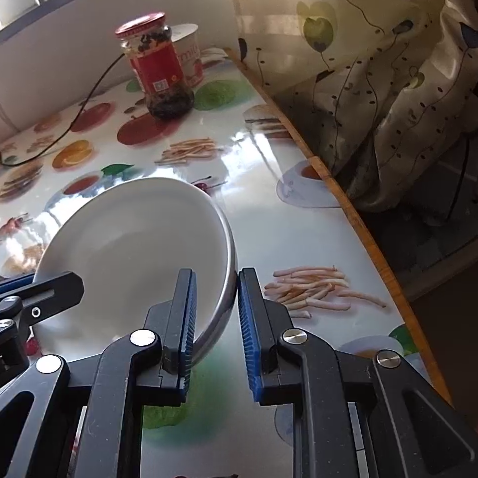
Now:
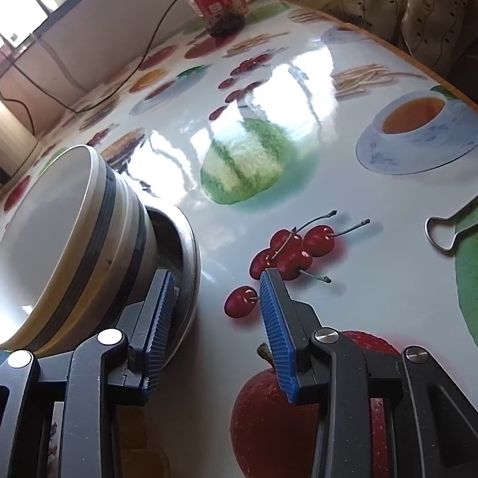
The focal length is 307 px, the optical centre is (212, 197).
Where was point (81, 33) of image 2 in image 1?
[18, 66]
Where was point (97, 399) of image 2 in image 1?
on the gripper
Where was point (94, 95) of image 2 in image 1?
[23, 141]
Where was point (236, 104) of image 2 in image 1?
hidden
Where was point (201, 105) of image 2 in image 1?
hidden
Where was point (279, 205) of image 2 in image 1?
[182, 449]
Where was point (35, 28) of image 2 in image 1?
out of view
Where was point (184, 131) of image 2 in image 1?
hidden
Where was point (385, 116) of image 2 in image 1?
hidden
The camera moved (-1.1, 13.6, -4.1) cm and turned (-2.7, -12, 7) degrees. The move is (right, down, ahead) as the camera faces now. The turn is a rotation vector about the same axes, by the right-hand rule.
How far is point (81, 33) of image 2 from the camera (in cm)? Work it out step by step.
In image 1: (18, 66)
Lens distortion: too large to triangulate
Depth by eye ≈ 59.7 cm
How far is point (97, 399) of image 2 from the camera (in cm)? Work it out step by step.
In image 1: it moves with the camera, so can't triangulate
Depth by eye ≈ 5.1 cm
